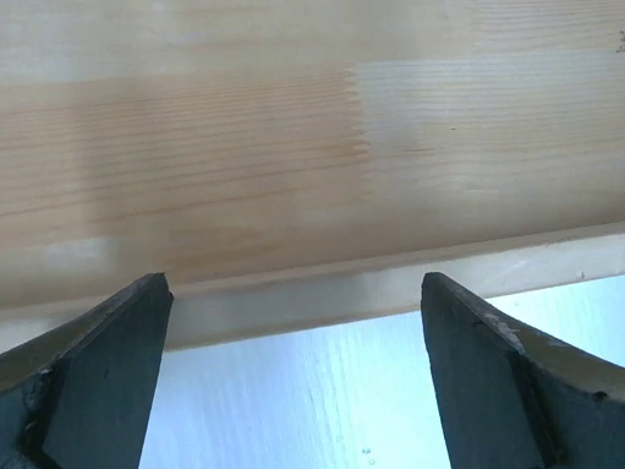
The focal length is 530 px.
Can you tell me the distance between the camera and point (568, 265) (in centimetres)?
18.6

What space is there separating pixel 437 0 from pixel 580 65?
7.6 cm

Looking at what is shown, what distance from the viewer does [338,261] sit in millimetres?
216

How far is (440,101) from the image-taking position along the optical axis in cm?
22.8

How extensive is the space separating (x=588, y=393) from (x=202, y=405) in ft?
0.54

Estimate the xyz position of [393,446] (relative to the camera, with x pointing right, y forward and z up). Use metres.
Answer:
(0.034, 0.224, -0.088)

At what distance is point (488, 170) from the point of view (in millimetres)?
234

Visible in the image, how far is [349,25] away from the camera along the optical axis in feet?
0.72

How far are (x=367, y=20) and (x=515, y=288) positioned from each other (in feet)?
0.41

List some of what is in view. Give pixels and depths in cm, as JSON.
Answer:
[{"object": "wooden tray", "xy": [263, 109], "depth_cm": 21.0}]

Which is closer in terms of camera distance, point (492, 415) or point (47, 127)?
point (492, 415)

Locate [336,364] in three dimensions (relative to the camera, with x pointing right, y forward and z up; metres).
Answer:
(0.010, 0.219, -0.053)

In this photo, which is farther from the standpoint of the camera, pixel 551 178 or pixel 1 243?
pixel 551 178

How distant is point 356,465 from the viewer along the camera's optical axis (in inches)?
8.64

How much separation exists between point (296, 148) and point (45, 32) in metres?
0.10

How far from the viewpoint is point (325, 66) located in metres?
0.22

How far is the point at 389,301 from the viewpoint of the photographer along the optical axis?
16.7cm
